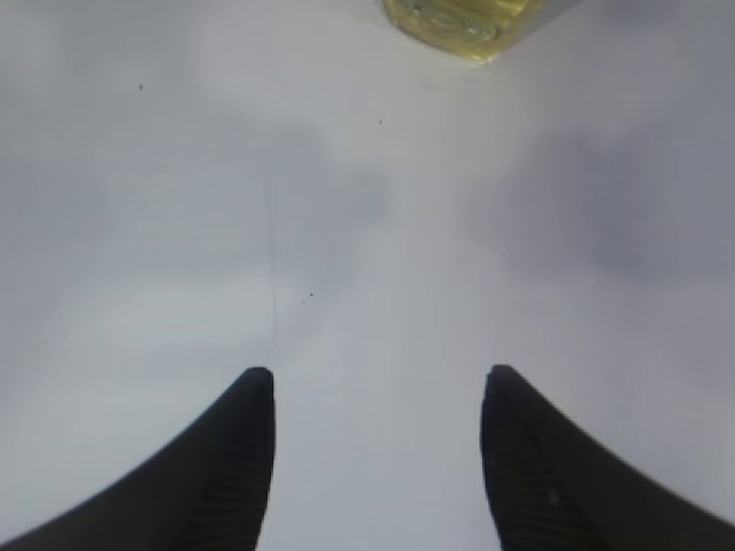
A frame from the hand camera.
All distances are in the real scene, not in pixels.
[request] Estimate the distance that separates the point at [614, 113] and the point at [306, 160]. Round it.
[reply] about 14 cm
[request] What's the length of the vector from the point at [521, 110] to the point at [318, 54]? Round it.
[reply] about 9 cm
[request] Please estimate how far the point at [363, 284] lies from the point at [149, 167]. Round it.
[reply] about 11 cm
[request] Compute the depth of the point at [521, 110] in camera coordinates. Round it.
[reply] about 25 cm
[request] Distance of the point at [351, 62] from the lens? Round it.
[reply] about 25 cm
